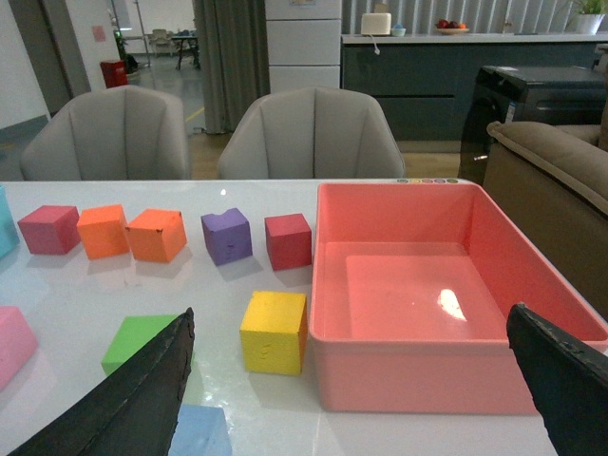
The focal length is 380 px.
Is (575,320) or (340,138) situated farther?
(340,138)

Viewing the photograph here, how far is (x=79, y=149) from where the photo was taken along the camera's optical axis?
109.2cm

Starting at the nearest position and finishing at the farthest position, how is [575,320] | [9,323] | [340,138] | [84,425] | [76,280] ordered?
1. [84,425]
2. [575,320]
3. [9,323]
4. [76,280]
5. [340,138]

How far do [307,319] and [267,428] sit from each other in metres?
0.117

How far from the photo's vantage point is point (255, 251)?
0.620m

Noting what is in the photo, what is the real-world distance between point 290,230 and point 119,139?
31.50 inches

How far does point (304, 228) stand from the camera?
55.0cm

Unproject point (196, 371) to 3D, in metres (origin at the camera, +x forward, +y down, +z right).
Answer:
(0.413, 0.153, -0.119)

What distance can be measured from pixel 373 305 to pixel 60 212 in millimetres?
521

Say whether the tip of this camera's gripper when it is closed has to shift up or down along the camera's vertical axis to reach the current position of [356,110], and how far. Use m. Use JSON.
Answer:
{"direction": "up", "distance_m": 0.345}

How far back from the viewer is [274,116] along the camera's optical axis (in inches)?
40.01

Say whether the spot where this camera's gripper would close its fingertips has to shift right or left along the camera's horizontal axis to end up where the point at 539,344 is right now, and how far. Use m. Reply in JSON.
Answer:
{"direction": "right", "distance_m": 0.046}

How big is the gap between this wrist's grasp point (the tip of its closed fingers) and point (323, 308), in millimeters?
397

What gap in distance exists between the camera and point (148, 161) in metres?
1.078

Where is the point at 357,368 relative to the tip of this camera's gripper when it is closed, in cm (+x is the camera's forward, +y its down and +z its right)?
(22.5, 9.4, 3.8)

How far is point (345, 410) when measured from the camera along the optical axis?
0.368m

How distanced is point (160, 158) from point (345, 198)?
0.656m

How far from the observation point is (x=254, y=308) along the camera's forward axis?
39.9 cm

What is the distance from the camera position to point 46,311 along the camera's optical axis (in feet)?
1.649

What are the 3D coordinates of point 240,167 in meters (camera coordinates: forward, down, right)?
(0.993, -0.170, -0.167)

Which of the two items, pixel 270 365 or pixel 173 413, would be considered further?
pixel 270 365

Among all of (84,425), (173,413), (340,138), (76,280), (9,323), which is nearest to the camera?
(84,425)

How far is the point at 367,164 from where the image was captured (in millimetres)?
997

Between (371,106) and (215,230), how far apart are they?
627mm

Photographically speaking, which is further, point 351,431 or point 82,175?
point 82,175

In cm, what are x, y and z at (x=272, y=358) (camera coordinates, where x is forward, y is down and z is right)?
(39.2, 13.1, -3.4)

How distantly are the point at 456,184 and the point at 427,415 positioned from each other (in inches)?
13.34
